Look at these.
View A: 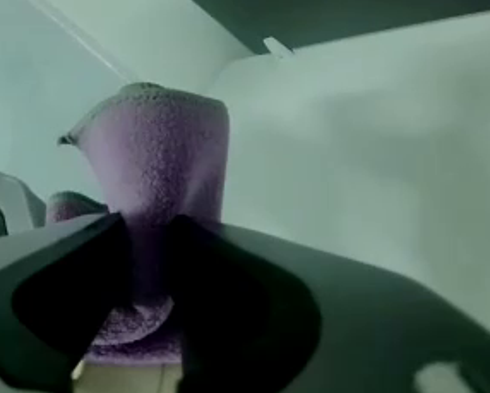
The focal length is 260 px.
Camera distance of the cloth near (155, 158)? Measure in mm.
98

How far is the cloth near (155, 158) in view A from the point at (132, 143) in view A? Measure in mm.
11

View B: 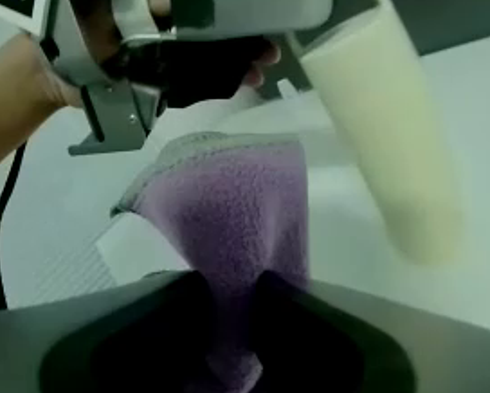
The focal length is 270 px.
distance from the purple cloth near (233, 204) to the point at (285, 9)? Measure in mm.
86

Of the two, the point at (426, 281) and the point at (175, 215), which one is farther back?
point at (426, 281)

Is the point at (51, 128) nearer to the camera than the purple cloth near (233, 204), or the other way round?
purple cloth near (233, 204)

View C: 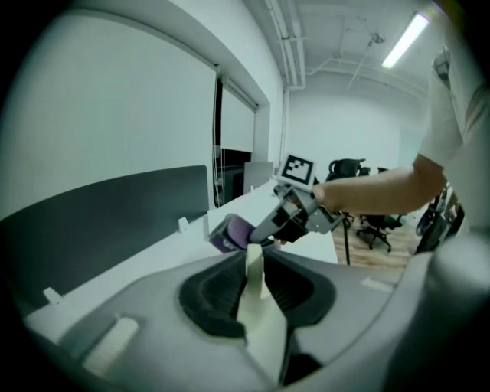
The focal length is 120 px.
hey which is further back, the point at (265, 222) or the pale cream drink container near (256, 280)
point at (265, 222)

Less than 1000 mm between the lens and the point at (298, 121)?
nope

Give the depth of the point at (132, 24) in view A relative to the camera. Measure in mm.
685

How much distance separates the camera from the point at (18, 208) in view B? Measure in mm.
737

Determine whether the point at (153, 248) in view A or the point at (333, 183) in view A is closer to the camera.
point at (153, 248) in view A

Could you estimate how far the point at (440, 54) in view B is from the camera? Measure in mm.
387

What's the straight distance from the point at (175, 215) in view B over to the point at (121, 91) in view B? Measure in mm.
77

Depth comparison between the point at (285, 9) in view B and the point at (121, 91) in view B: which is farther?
point at (121, 91) in view B

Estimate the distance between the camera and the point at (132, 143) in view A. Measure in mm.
95

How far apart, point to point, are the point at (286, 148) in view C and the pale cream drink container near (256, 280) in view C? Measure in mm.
2895

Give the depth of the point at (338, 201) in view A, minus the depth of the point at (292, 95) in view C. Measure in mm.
-1857

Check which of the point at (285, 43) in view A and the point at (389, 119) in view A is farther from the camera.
point at (285, 43) in view A

